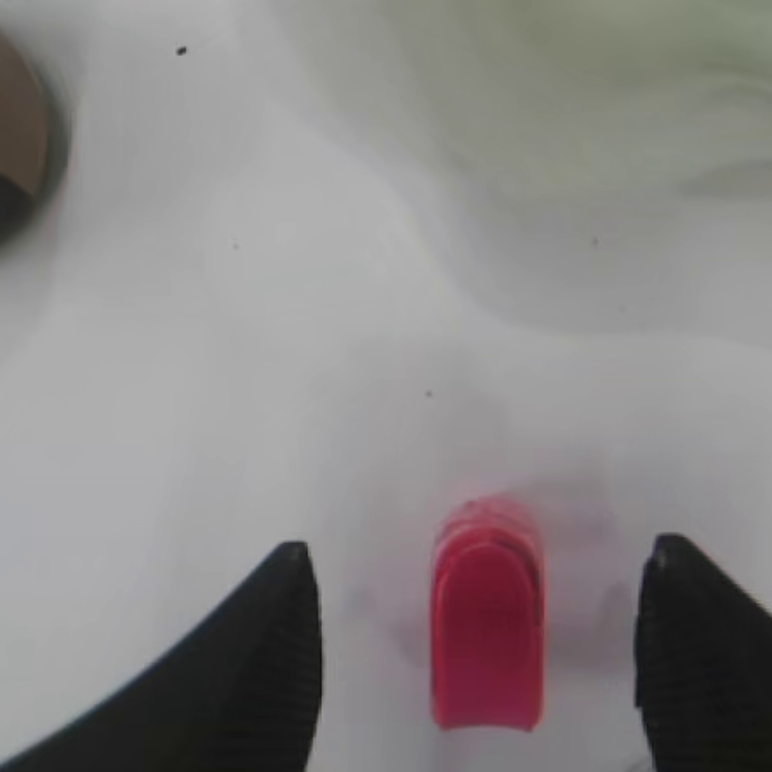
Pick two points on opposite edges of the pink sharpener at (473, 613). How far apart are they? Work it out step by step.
Actual span ≈ 1.9 cm
Endpoints: (430, 613), (545, 613)
Span in the image = 545 - 430 = 115 px
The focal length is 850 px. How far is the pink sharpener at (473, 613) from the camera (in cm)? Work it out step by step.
Distance = focal length * actual span / span in the image = 850 * 1.9 / 115 = 14.0 cm
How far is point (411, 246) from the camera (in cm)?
17.5
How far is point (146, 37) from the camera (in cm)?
17.9
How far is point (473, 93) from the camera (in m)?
0.176
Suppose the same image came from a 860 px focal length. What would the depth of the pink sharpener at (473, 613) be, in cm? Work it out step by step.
Distance = focal length * actual span / span in the image = 860 * 1.9 / 115 = 14.2 cm
